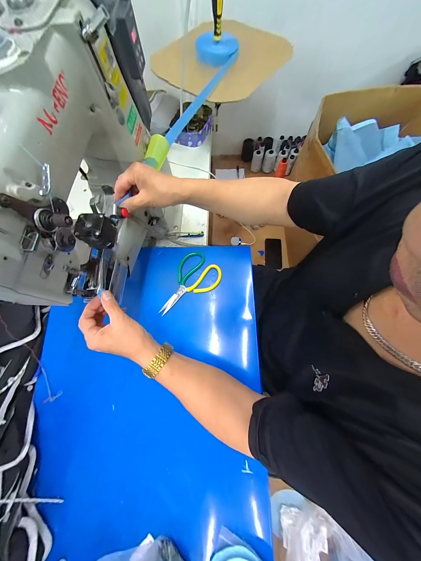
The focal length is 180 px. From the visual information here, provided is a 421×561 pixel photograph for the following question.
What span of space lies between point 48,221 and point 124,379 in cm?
52.9

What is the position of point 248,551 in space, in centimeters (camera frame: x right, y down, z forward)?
(7.2, 51.1, 33.7)

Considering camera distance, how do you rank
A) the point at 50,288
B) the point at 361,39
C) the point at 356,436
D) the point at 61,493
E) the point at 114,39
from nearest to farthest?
the point at 356,436 → the point at 50,288 → the point at 114,39 → the point at 61,493 → the point at 361,39

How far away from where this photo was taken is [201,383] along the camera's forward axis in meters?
0.30

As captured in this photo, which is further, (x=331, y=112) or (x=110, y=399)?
(x=331, y=112)

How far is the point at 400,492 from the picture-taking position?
0.448 feet

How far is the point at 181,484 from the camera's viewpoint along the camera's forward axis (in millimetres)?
429

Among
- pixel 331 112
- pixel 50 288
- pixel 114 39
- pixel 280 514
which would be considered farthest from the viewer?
pixel 331 112

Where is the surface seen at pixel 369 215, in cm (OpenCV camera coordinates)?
(20.2, -8.3, 22.7)

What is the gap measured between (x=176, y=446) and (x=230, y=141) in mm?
1428

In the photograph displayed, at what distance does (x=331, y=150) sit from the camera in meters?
0.72

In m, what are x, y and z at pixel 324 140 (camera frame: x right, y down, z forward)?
(0.474, -0.582, 0.743)

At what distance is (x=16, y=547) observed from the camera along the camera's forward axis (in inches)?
12.90

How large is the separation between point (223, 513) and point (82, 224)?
636 mm

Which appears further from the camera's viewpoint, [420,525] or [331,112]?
[331,112]

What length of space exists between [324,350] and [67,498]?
60.6 centimetres

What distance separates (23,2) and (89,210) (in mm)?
537

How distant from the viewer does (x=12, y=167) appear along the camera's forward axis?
165 millimetres

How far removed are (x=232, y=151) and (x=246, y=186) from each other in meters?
1.05

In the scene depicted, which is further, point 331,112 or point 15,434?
point 331,112

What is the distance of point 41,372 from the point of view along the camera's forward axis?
0.45 meters

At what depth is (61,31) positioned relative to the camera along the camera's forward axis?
0.20m

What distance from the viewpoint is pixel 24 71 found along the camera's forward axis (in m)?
0.18
